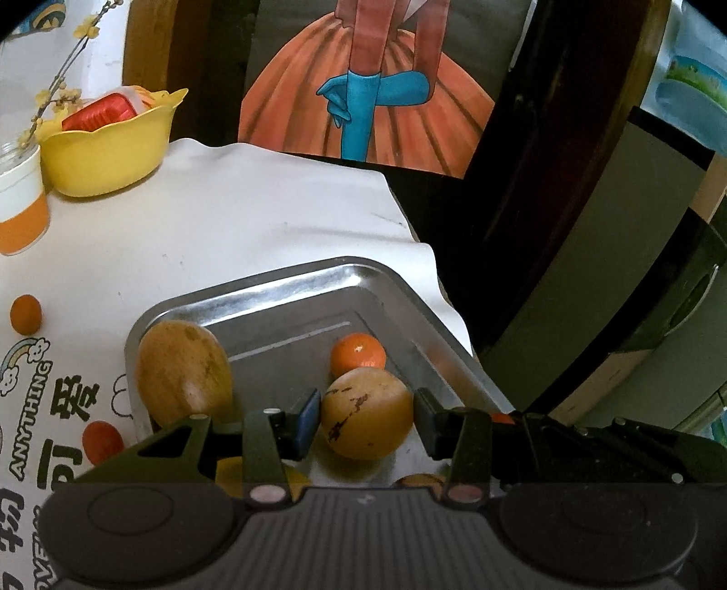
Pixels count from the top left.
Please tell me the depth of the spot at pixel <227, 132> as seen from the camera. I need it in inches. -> 24.3in
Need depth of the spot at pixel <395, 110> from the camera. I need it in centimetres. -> 67.2cm
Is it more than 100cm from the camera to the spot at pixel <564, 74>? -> No
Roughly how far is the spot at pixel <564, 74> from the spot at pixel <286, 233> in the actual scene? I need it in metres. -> 0.847m
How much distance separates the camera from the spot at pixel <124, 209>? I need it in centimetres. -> 28.2cm
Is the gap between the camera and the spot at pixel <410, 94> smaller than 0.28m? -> No
